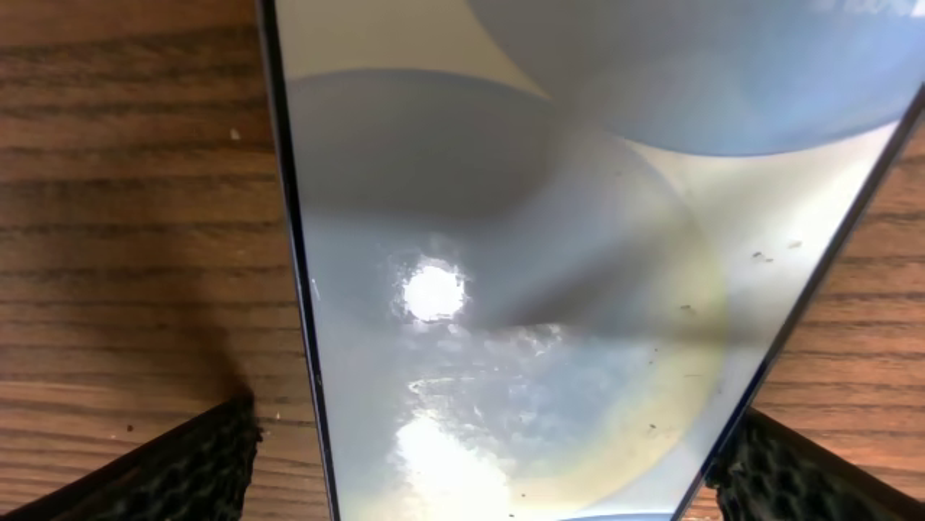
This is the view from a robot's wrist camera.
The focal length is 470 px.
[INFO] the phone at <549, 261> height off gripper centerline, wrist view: 40 mm up
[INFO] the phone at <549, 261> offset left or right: 14 mm to the right
